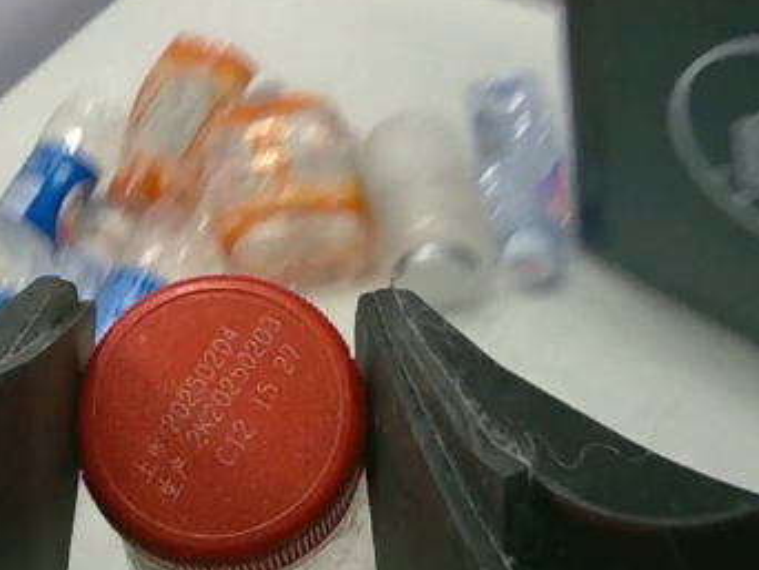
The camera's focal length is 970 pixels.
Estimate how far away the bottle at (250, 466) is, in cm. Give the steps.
Physical size ≈ 3.4 cm
Endpoints: (85, 479), (360, 459)
Size in pixels = sqrt((360 - 85)^2 + (479 - 459)^2) = 276 px
Depth = focal length * physical size / size in pixels = 970 * 3.4 / 276 = 11.9 cm
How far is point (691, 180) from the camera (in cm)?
49.9
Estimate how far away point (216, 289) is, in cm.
13.0
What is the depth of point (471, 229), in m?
0.619
